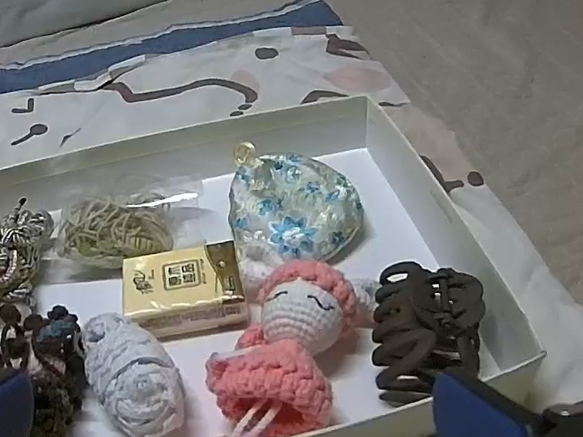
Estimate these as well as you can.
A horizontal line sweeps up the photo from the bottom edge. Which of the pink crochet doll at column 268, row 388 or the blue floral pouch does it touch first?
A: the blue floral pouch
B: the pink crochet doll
B: the pink crochet doll
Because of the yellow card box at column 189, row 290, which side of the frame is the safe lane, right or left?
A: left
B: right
B: right
